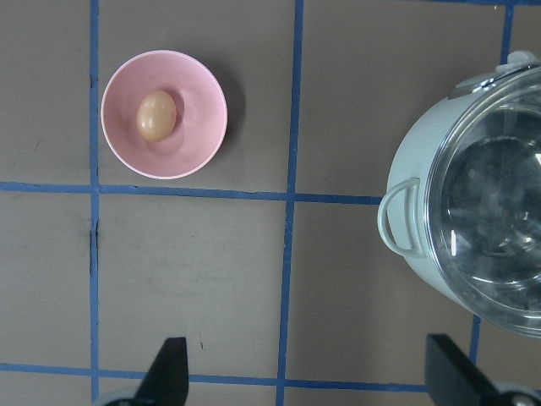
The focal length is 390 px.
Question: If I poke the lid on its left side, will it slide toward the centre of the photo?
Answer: no

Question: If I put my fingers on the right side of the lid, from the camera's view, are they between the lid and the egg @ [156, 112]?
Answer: no

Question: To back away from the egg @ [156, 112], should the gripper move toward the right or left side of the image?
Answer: right

